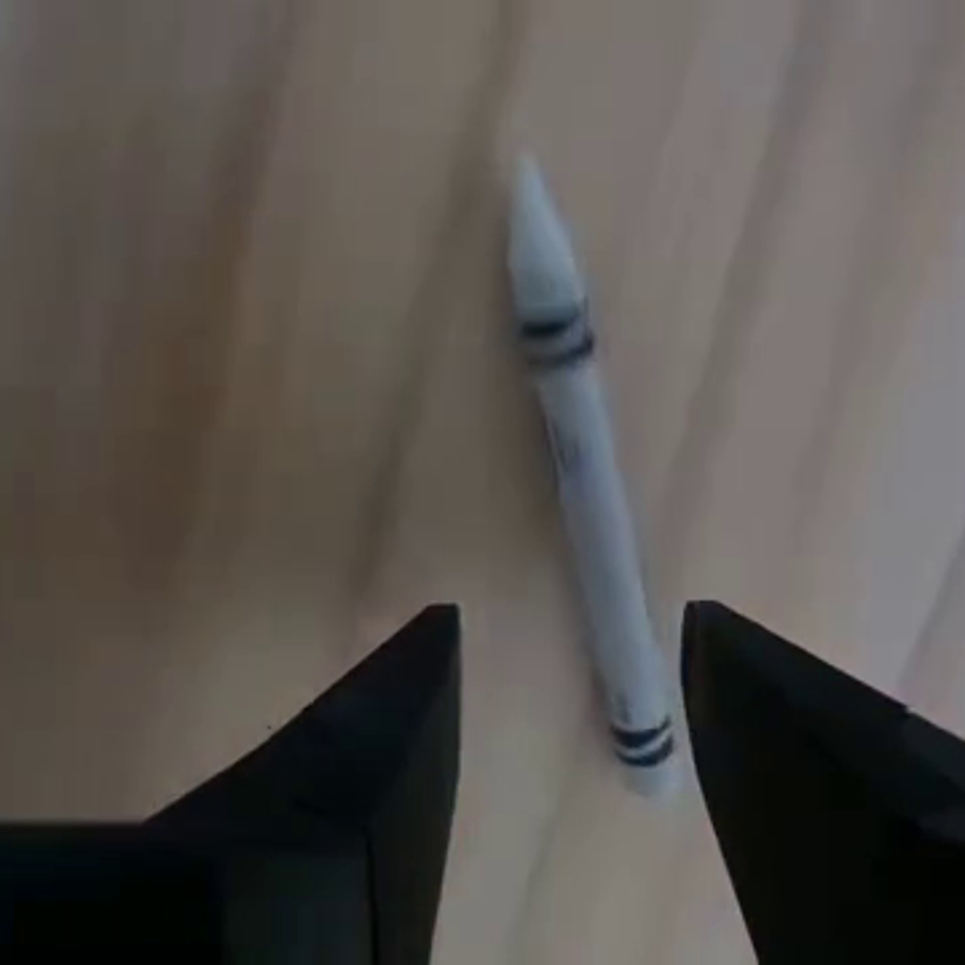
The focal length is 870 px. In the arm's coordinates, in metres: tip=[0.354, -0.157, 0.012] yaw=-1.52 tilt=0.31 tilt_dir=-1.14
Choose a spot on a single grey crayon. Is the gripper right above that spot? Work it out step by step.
Single grey crayon: pixel (585, 478)
Going straight down, the gripper lands at: (542, 598)
Gap right in the image ≈ 0.006 m
Gap up in the image ≈ 0.017 m
Image right, in the arm's axes = (cos(yaw), sin(yaw)) = (cos(-1.52), sin(-1.52)) = (0.051, -0.999)
Image up, in the arm's axes = (-sin(yaw), cos(yaw)) = (0.999, 0.051)
Move = gap right × image right + gap up × image up = 0.006 × (0.051, -0.999) + 0.017 × (0.999, 0.051) = (0.017, -0.005) m
Goal = tip + move = (0.354, -0.157) + (0.017, -0.005) = (0.371, -0.162) m
Length of the move = √(0.017² + (-0.005)²) = 0.018 m
Lined up (within 0.02 m)? 0.018 < 0.02, so yes
